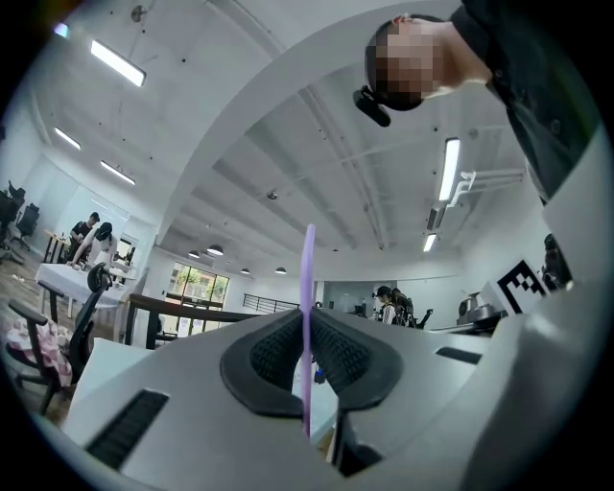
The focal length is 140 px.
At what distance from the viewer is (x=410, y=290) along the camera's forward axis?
4.443 meters

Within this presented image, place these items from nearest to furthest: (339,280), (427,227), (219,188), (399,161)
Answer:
(399,161) < (427,227) < (219,188) < (339,280)

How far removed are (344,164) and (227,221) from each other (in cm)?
449.9

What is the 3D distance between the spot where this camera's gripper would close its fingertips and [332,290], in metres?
7.112

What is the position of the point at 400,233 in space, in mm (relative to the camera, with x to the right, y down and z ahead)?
(3061, -280, 4228)

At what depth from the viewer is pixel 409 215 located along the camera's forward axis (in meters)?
3.330

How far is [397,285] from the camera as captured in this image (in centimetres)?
474.4

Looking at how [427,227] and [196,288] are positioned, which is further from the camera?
[196,288]

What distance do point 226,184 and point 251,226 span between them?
1989 mm

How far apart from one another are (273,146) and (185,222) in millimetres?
5240

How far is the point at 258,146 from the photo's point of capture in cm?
214.0

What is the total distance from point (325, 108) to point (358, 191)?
1651mm

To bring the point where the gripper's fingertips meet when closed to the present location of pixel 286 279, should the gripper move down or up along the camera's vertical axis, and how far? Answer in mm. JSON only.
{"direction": "down", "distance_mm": 1856}

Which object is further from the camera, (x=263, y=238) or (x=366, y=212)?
(x=263, y=238)

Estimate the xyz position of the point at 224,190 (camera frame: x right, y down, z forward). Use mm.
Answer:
(-2277, -1432, 3557)

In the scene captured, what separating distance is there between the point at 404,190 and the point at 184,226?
7.994m

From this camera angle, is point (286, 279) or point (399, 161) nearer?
point (399, 161)

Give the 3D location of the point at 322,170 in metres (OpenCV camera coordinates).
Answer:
(0.314, -1.389, 2.610)

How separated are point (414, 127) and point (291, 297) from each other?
7234mm

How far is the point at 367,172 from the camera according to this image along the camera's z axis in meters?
2.328

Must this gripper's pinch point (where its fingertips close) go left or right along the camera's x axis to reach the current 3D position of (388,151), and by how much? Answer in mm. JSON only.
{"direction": "right", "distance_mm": 1336}

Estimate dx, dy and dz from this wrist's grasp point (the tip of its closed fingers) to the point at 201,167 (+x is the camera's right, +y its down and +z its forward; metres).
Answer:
(-0.982, -0.751, 0.977)

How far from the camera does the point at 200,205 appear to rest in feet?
13.570

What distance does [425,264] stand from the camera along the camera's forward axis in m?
4.443

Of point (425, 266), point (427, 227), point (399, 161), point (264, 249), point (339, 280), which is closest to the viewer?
point (399, 161)

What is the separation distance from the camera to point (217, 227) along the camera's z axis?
16.872ft

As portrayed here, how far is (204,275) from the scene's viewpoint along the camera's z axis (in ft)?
22.045
